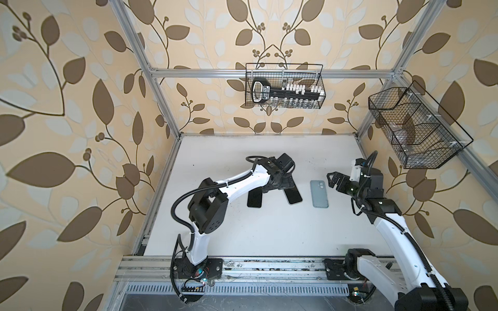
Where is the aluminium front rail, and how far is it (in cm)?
(136, 277), 74.2 cm
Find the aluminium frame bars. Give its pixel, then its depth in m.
(154, 74), 0.942 m
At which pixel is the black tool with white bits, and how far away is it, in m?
(262, 91), 0.848 m
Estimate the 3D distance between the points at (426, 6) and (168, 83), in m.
1.160
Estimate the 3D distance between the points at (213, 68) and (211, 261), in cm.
86.7
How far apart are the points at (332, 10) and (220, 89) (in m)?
0.602
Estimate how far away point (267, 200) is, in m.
0.948
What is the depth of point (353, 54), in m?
0.875
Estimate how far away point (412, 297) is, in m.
0.402
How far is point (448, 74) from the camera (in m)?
0.687
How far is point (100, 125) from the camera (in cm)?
67.3
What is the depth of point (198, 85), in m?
0.997
